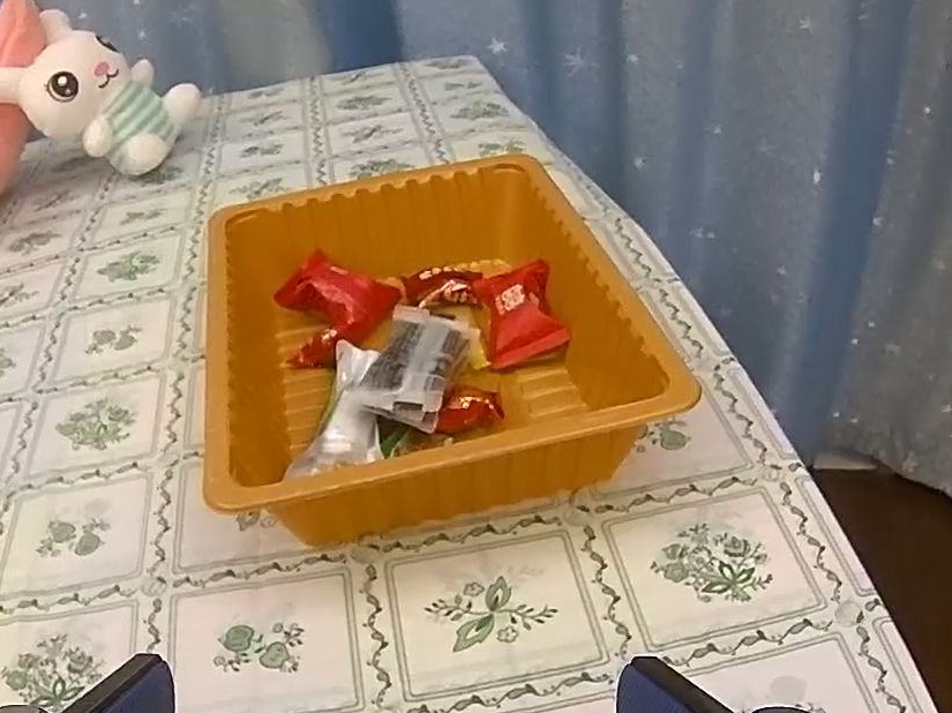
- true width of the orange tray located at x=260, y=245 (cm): 21
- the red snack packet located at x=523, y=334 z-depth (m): 0.47
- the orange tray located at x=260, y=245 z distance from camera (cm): 54
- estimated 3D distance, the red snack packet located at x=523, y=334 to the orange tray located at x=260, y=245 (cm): 18
